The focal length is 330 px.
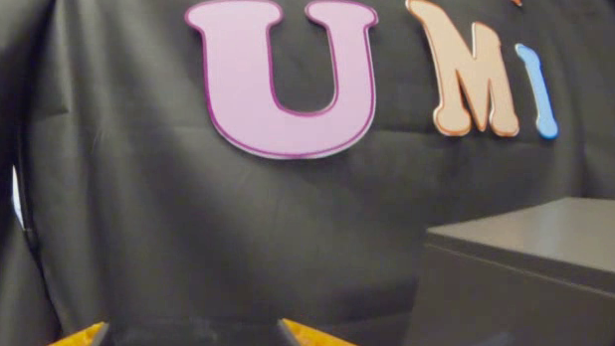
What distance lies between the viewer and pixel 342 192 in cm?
37.5

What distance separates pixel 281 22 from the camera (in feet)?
1.147

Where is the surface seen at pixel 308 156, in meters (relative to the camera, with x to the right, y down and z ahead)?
(0.002, -0.021, 0.363)

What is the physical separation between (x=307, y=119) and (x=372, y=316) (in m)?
0.293

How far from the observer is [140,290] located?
305 millimetres

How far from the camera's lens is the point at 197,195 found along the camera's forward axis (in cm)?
33.0

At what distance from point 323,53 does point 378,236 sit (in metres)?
0.252

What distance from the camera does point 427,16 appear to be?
0.397 metres

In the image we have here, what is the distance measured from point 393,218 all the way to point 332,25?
0.273 meters

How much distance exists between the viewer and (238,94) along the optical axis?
0.341 metres

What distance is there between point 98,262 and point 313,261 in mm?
246

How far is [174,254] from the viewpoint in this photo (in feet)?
1.051

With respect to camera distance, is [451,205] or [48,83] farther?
[451,205]

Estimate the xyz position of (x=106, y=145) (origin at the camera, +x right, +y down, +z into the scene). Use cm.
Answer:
(-21.0, -3.7, 29.9)

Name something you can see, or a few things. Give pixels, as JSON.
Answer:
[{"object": "grey cabinet", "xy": [548, 250]}]

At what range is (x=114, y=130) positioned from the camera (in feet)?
0.993

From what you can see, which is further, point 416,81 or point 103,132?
point 416,81
